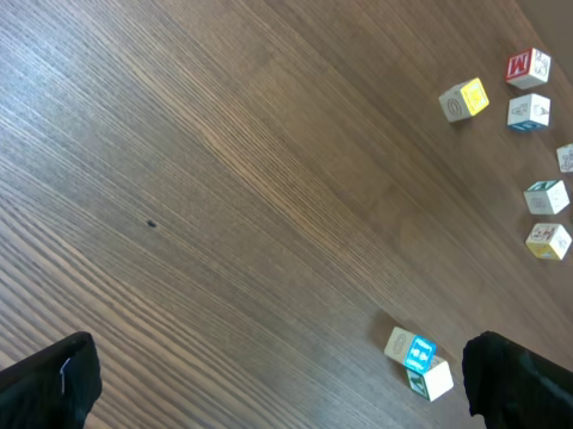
Is the blue-faced cube at pixel (530, 106) less than 300 millimeters from where the fingers end? True or false?
False.
Is the pale cube at pixel (548, 240) less than 800 millimeters from where the fingers end? True or false?
True.
